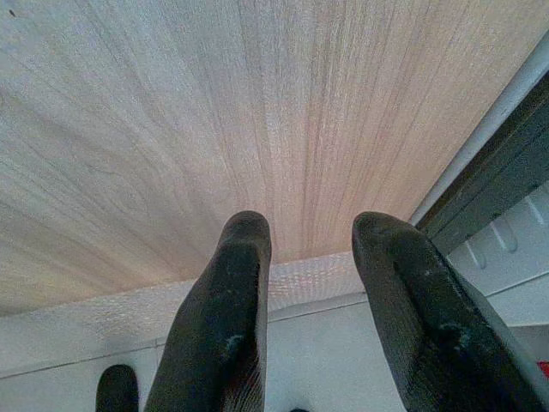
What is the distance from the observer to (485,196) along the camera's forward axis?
1.042 ft

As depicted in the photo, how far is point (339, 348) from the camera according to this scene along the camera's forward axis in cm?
65.0

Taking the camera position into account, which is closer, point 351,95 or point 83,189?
point 351,95

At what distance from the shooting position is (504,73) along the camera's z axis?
0.189m

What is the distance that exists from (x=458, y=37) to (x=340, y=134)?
0.261 ft

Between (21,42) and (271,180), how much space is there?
160mm

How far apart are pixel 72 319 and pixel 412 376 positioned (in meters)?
0.515

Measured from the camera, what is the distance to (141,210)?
9.96 inches

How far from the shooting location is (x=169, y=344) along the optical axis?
59 mm

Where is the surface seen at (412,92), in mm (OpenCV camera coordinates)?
(78, -60, 190)

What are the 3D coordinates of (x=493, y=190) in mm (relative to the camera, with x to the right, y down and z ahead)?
(200, -8, 307)

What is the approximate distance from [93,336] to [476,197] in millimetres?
578

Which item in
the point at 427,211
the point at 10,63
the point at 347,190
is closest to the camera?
the point at 10,63

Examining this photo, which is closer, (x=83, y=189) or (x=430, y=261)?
(x=430, y=261)

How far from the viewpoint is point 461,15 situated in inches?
5.90

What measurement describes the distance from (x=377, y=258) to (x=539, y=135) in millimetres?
231

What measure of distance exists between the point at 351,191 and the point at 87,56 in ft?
0.701

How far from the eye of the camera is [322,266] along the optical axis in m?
0.465

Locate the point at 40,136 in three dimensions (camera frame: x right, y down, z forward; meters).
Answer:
(-0.117, -0.031, 0.171)

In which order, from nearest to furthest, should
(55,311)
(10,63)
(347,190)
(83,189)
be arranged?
1. (10,63)
2. (83,189)
3. (347,190)
4. (55,311)

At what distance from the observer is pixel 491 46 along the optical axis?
169 mm

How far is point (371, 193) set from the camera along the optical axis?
0.300 m

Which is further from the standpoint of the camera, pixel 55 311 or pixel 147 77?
pixel 55 311
